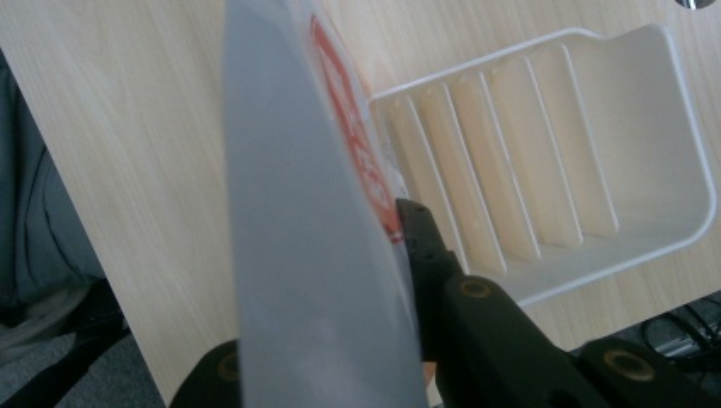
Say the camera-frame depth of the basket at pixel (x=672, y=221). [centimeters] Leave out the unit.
22.7

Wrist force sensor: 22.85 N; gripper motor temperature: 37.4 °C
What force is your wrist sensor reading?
22.85 N

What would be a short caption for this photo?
Gripper with a pale, red-printed item beside a white container

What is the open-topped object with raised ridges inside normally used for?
It is normally used for holding or storing small items.

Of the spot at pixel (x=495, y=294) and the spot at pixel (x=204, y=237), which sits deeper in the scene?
spot at pixel (x=204, y=237)

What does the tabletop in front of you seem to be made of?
It seems to be made of light wood or a wood-look laminate.

